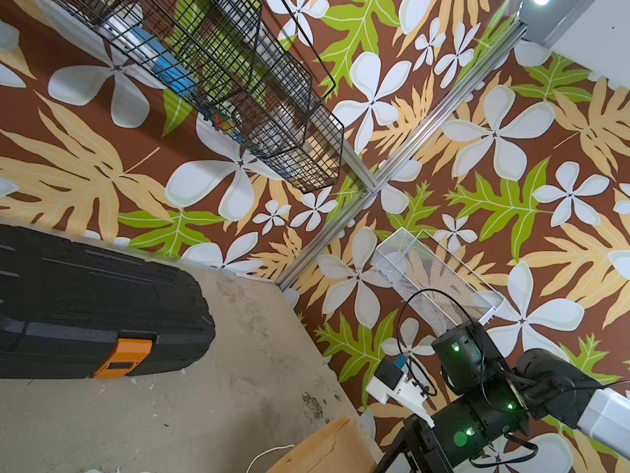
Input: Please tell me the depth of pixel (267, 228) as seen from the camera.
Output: 79.9 centimeters
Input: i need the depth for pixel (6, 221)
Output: 48.0 centimeters
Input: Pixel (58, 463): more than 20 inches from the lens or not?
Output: Nope
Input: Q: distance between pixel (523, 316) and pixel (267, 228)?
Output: 61.0 centimeters
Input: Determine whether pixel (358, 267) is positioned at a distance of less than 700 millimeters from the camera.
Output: Nope
